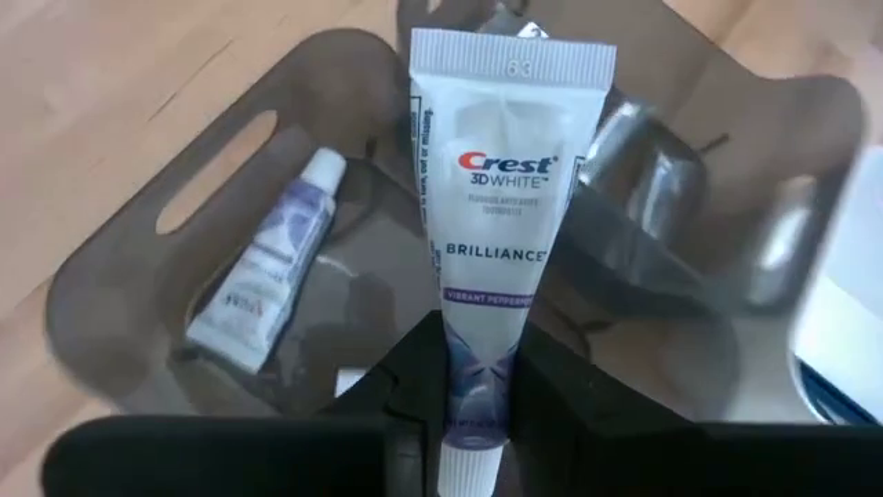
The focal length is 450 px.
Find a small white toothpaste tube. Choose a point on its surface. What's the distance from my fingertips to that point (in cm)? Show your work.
Where the fingertips would meet: at (480, 328), depth ≈ 10.9 cm
Small white toothpaste tube: at (237, 325), depth ≈ 18.8 cm
Forward = object depth − fingertip depth = 18.8 − 10.9 = 7.9 cm
Right of the fingertips ≈ -9.5 cm
Down from the fingertips ≈ 1.2 cm
Total distance = √(forward² + right² + down²) = √(7.9² + (-9.5)² + 1.2²) = 12.4 cm
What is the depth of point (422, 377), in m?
0.070
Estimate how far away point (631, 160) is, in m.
0.270
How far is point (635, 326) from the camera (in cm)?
21.9
